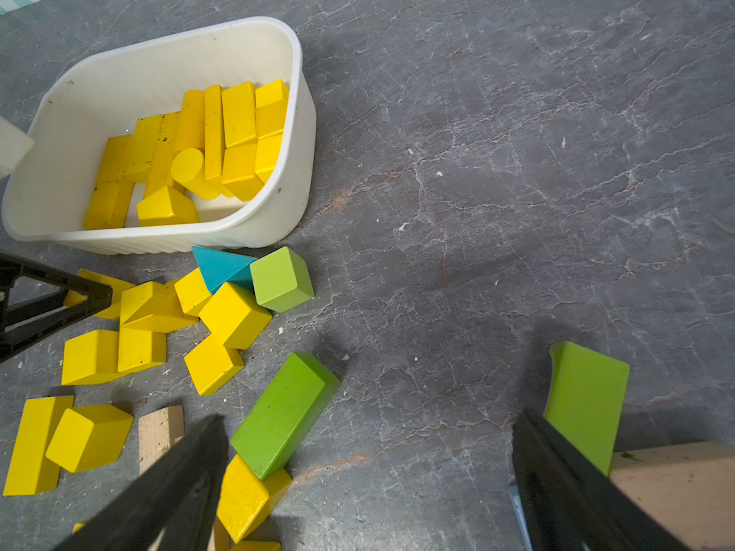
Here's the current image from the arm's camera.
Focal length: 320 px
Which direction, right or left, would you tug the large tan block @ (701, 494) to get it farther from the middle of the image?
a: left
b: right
b: right

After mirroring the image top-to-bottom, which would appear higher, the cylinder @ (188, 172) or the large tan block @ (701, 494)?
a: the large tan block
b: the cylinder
a: the large tan block

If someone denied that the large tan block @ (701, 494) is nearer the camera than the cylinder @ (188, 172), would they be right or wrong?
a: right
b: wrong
b: wrong

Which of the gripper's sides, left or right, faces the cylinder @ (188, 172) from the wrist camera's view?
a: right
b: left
b: left

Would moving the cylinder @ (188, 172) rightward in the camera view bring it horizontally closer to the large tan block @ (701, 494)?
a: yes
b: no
a: yes

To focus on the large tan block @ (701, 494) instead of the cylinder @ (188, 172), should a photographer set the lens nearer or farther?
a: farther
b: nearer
b: nearer

